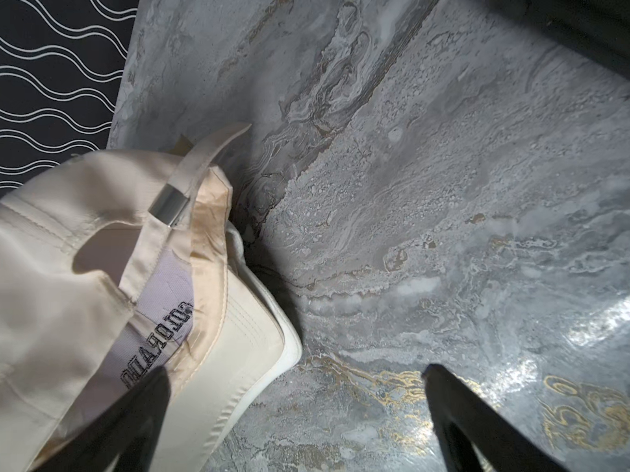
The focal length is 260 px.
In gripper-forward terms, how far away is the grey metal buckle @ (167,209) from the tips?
~0.099 m
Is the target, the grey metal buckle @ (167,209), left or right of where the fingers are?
left
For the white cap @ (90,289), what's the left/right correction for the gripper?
left by 0.137 m
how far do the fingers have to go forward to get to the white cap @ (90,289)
~0.073 m
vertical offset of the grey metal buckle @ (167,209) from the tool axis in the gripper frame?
up by 0.022 m
